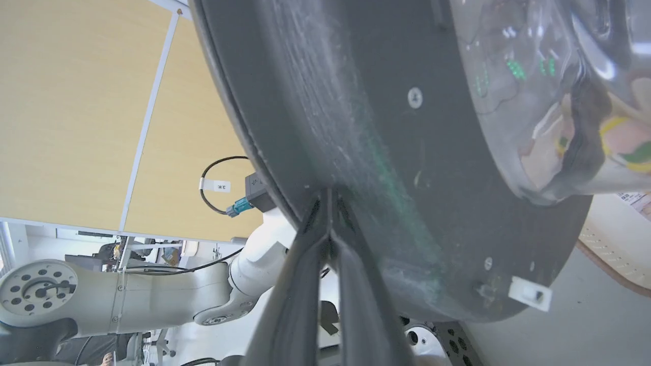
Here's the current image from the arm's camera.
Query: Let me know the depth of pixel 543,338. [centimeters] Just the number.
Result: 45.6
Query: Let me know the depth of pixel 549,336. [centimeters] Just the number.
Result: 45.4
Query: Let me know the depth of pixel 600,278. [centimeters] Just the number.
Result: 42.3
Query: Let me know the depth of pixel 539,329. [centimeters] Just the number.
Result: 45.9
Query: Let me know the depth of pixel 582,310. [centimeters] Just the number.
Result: 43.3
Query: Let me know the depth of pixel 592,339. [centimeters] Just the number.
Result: 40.9
